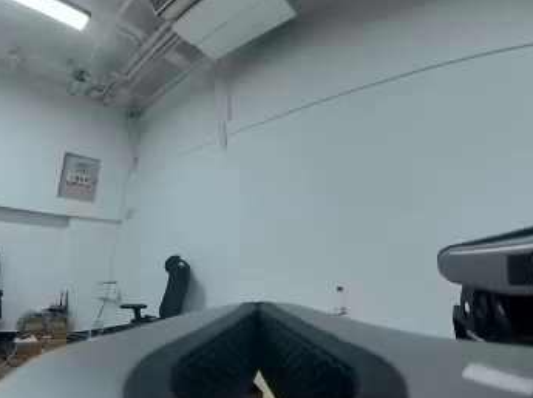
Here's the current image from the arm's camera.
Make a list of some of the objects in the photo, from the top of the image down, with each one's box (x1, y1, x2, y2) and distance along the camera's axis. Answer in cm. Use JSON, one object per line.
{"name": "grey electrical panel", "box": [59, 153, 100, 202], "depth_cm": 258.0}
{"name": "black office chair", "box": [121, 255, 192, 325], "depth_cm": 192.1}

